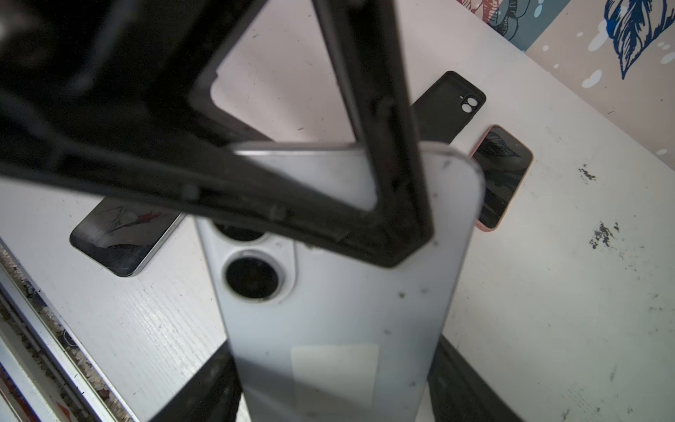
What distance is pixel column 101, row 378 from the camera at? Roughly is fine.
20 cm
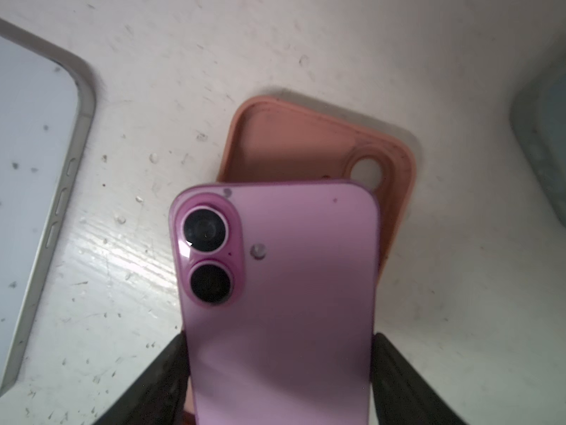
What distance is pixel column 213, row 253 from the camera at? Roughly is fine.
8 cm
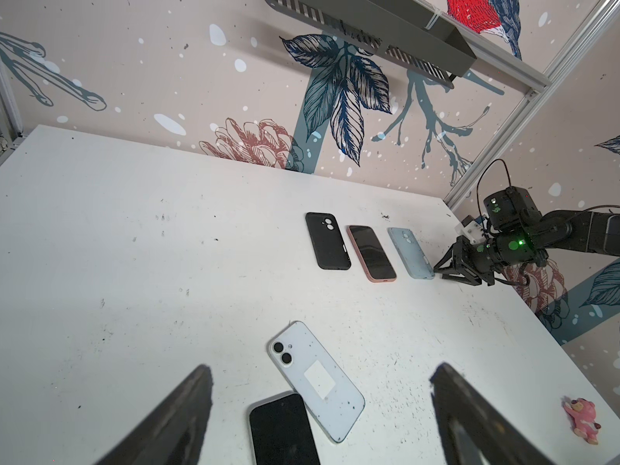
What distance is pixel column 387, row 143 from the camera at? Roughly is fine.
76 cm
